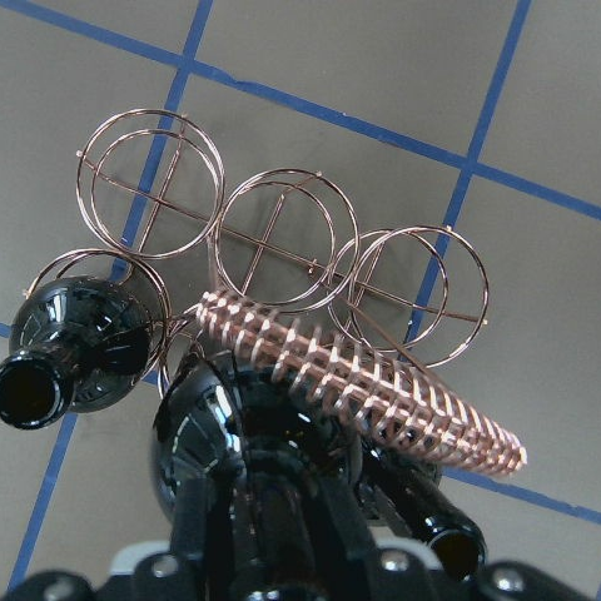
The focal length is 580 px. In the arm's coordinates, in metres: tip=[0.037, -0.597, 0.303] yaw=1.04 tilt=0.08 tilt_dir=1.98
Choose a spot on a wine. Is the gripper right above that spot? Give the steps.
Wine: pixel (215, 425)
Where the gripper would land: (263, 514)
Error right in the picture: about -0.012 m
Error up in the picture: about 0.018 m
Picture right, in the arm's axes = (cos(yaw), sin(yaw)) = (cos(1.04), sin(1.04)) = (0.506, 0.862)
Picture up, in the arm's axes = (-sin(yaw), cos(yaw)) = (-0.862, 0.506)
Move = error right * picture right + error up * picture up = -0.012 * (0.506, 0.862) + 0.018 * (-0.862, 0.506) = (-0.022, -0.001) m
Goal = tip + move = (0.037, -0.597) + (-0.022, -0.001) = (0.015, -0.598) m
Length of the move = sqrt((-0.022)^2 + (-0.001)^2) = 0.022 m
Lined up (within 0.02 m)? 0.022 >= 0.02, so no
